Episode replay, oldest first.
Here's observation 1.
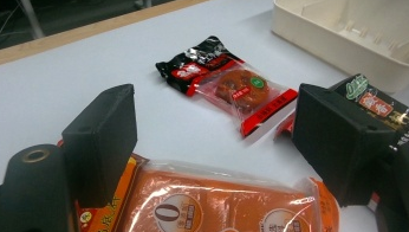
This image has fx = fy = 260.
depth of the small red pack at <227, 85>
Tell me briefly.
Approximately 0.303 meters.

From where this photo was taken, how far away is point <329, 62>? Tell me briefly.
It's 0.379 meters away.

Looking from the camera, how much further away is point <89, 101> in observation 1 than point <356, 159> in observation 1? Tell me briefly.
Point <89, 101> in observation 1 is farther by 0.222 meters.

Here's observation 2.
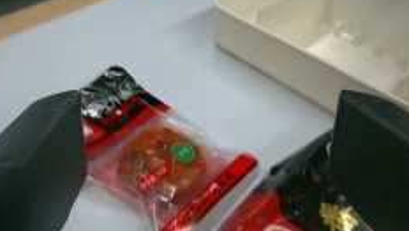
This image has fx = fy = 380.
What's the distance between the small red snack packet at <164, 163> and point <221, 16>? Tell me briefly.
Roughly 0.177 meters.

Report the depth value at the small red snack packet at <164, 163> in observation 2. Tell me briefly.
Looks like 0.264 meters.

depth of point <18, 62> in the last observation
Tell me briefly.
Approximately 0.365 meters.

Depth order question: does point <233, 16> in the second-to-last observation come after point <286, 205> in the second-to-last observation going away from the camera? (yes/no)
Yes

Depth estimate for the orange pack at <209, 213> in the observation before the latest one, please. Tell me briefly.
Roughly 0.198 meters from the viewpoint.

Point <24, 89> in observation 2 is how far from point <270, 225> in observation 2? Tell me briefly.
Straight line: 0.245 meters.

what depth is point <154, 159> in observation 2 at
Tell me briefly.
I'd estimate 0.267 meters.

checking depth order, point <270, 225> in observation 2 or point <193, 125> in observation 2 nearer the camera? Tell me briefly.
That's point <270, 225> in observation 2.

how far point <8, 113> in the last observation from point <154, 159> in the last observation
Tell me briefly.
They're about 0.143 meters apart.

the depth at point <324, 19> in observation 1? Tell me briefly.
Approximately 0.429 meters.

